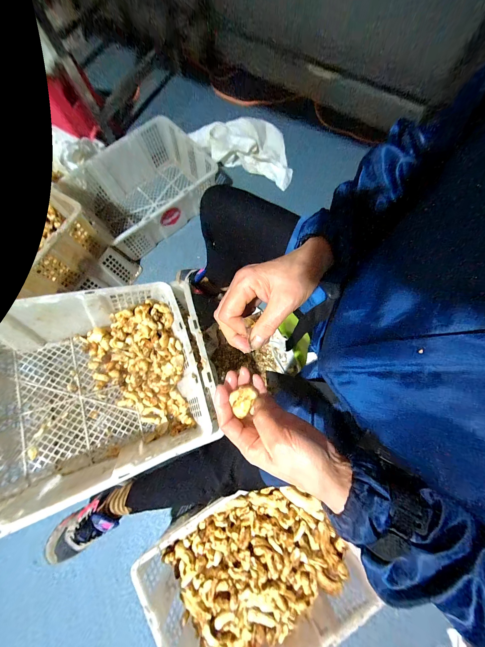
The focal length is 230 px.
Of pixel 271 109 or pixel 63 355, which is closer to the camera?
pixel 63 355

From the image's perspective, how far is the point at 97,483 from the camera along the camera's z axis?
0.36m

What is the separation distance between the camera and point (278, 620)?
0.53m

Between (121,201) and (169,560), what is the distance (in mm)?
1221

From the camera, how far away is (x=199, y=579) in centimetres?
57.0

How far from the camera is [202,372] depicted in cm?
47.6

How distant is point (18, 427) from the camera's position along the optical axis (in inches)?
18.14

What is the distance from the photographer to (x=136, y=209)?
0.92m

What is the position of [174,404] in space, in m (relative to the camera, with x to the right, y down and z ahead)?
(-0.165, 0.195, 0.546)

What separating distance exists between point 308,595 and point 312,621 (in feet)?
0.12

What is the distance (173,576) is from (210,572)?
100 mm

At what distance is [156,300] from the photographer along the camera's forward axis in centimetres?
54.4

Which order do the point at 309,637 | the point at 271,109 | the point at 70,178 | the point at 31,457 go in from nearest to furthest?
the point at 31,457 < the point at 309,637 < the point at 70,178 < the point at 271,109

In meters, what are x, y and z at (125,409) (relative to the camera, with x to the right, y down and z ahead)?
(-0.278, 0.204, 0.538)

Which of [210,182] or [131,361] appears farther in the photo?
[210,182]

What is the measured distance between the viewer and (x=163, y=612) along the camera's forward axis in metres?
0.52

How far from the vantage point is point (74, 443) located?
1.581 feet

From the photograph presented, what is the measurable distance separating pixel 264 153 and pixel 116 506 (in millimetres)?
1306

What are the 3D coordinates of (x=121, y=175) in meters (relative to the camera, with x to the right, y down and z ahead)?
(-0.484, -0.589, 0.901)

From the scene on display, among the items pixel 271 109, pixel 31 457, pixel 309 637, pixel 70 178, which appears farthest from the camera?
pixel 271 109

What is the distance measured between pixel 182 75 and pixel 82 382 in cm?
150.3

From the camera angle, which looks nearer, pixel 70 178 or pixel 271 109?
pixel 70 178

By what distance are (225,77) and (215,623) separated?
6.312 ft
